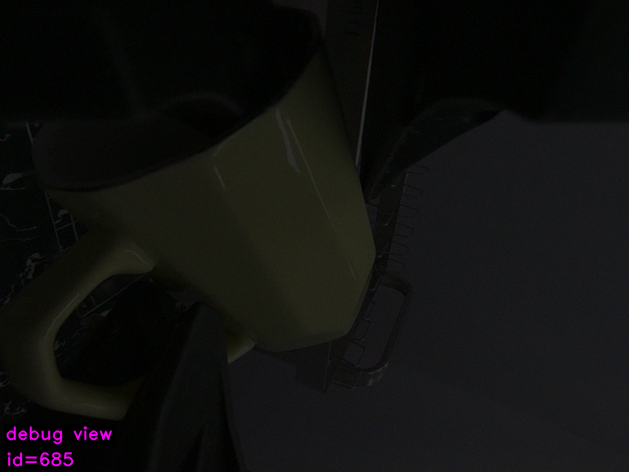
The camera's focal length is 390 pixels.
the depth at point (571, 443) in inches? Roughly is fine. 27 inches
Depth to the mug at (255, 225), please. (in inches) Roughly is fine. 4 inches
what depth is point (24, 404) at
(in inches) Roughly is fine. 19 inches
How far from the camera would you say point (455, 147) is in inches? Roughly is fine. 24 inches
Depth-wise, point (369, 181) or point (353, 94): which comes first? point (369, 181)
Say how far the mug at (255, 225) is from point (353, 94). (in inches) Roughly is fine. 7 inches
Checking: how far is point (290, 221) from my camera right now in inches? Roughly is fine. 4 inches
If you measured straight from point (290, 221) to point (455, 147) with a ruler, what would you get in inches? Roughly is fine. 22 inches
